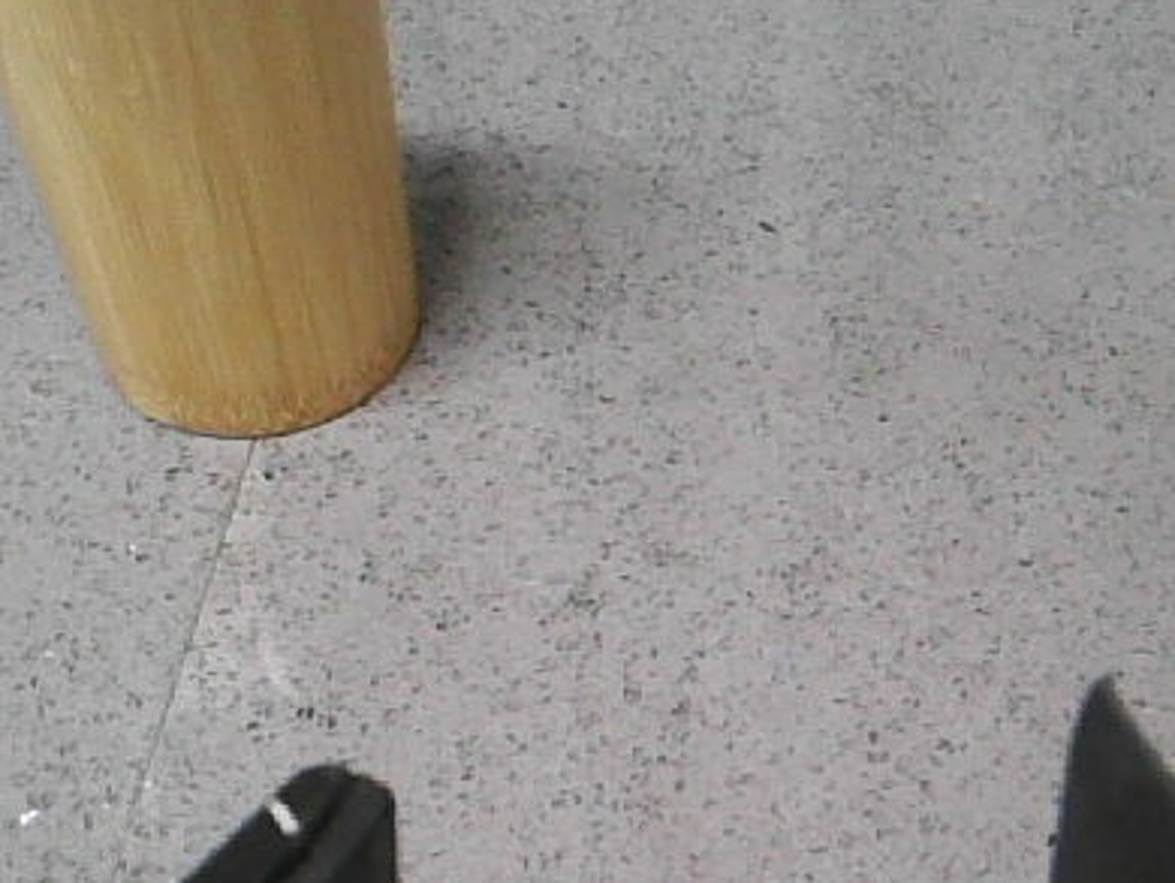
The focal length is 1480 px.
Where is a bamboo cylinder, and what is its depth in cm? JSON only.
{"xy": [188, 55], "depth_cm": 27.8}
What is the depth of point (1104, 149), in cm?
44.4
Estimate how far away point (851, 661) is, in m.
0.329
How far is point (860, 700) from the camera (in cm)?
32.3
